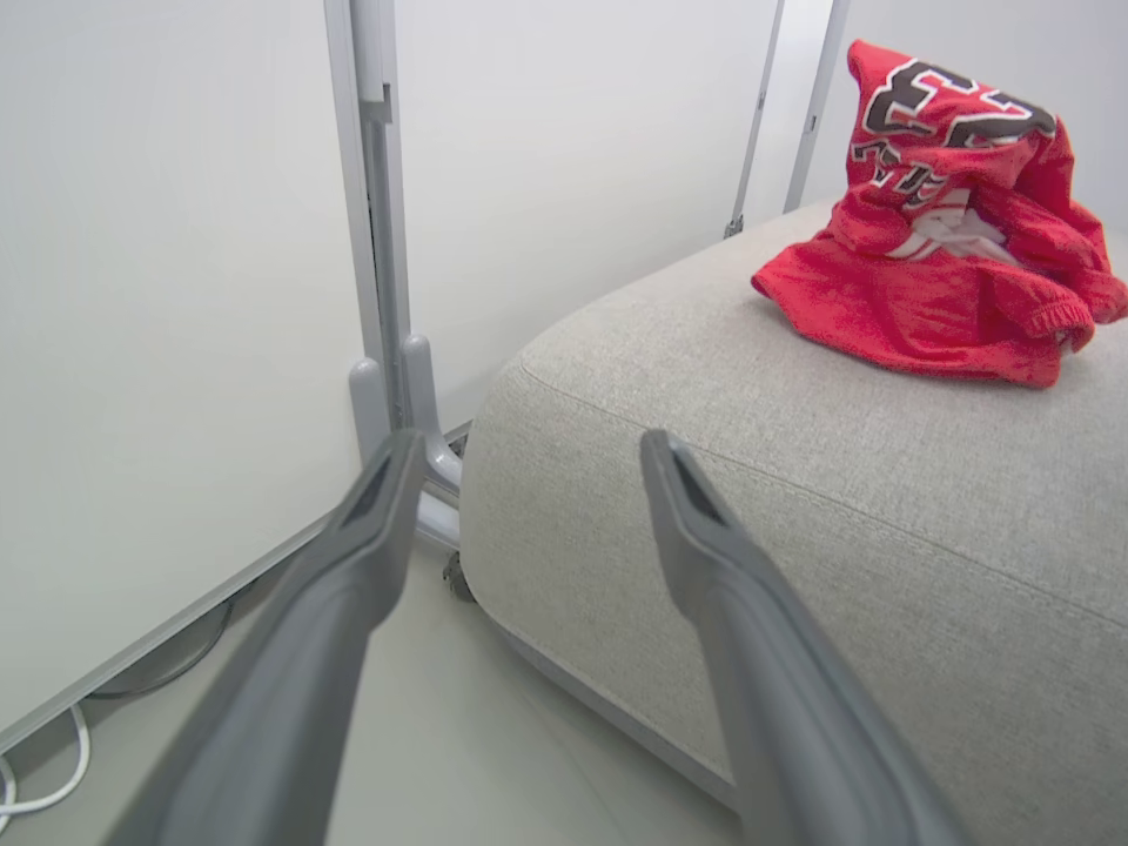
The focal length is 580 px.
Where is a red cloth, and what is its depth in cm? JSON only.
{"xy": [953, 283], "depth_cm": 33.2}
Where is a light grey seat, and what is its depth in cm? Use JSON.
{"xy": [1036, 542], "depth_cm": 25.7}
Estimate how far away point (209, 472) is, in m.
0.504
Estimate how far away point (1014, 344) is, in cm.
32.9
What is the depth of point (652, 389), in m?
0.370
